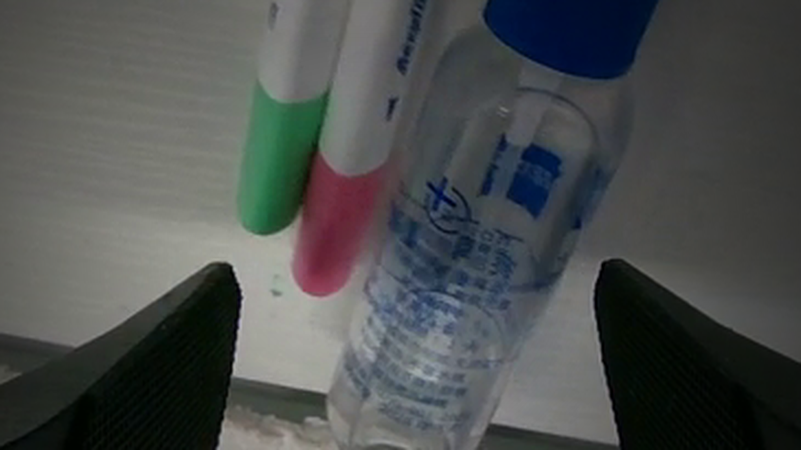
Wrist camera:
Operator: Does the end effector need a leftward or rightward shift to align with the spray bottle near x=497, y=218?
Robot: right
